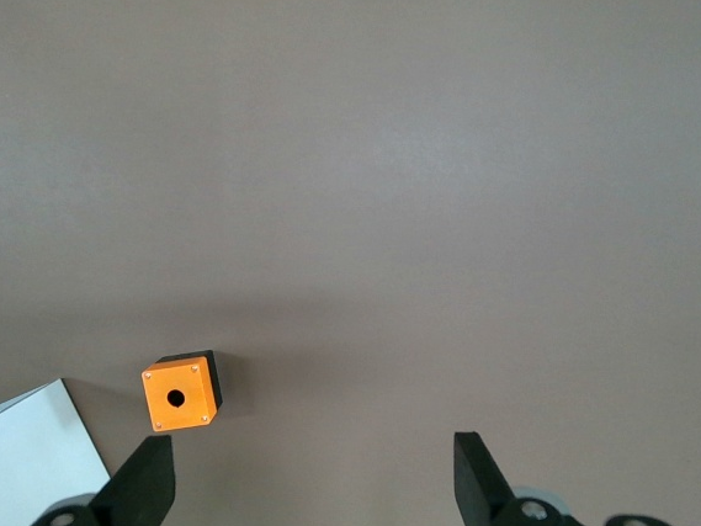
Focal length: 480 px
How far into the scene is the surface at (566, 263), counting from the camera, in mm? About 618 millimeters
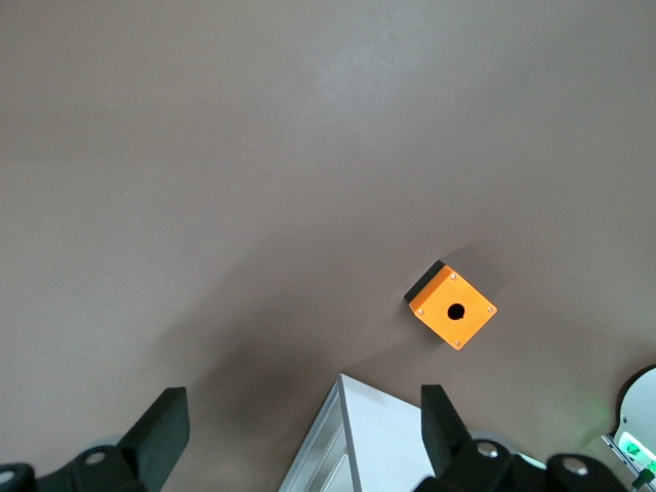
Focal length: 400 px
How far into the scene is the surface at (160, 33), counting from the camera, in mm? About 463 millimeters
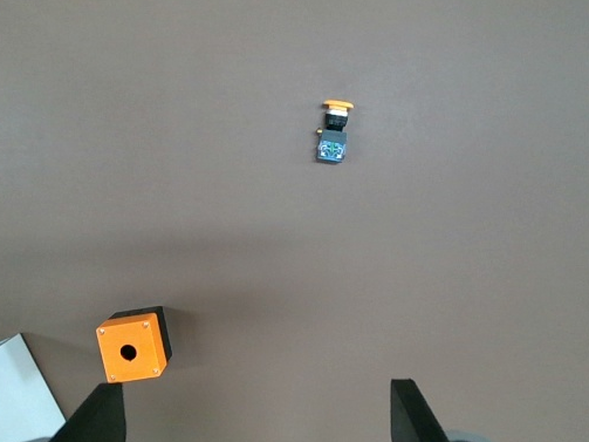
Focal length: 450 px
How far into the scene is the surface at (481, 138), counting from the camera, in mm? About 611 millimeters
